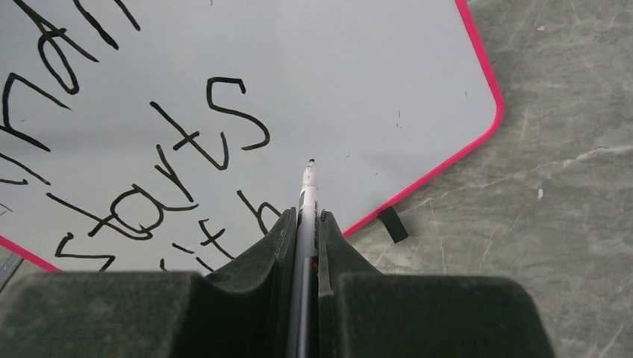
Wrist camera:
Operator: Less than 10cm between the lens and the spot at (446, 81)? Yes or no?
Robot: No.
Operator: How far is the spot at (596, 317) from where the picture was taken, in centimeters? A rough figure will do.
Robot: 22
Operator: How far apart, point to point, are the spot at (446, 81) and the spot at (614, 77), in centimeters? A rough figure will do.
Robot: 15
